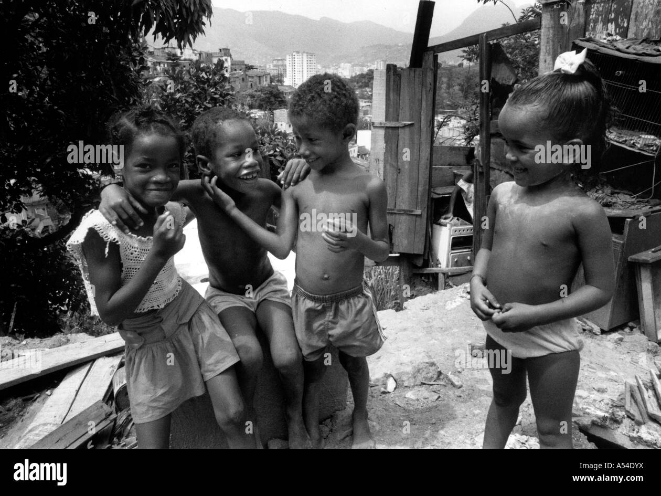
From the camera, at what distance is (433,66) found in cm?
587

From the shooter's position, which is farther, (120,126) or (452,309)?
(452,309)

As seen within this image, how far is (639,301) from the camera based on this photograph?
4.25m

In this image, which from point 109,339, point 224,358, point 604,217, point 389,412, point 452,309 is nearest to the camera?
point 604,217

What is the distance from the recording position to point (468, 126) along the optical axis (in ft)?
25.1

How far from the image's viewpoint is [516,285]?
189cm

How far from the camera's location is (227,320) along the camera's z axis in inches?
89.7

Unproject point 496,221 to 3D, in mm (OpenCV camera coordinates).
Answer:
(676, -109, 2005)

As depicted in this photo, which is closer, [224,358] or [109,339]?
[224,358]

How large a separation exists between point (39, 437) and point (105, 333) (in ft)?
13.4

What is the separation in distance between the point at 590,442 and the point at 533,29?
151 inches

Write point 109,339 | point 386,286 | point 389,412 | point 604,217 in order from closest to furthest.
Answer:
point 604,217 → point 389,412 → point 109,339 → point 386,286

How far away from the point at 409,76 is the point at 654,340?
12.6 ft

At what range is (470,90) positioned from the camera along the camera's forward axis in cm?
811

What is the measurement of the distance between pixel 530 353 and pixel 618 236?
2.94m

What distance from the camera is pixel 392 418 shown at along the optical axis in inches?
113

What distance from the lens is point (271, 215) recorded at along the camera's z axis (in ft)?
18.0

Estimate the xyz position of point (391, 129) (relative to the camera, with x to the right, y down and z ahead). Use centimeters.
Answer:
(77, -148, 616)

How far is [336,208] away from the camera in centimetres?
221

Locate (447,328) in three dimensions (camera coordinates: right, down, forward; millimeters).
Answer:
(1045, 720, 4372)

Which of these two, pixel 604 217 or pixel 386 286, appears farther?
pixel 386 286

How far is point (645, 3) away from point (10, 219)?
7.04 m

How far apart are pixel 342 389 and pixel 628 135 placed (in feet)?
11.0
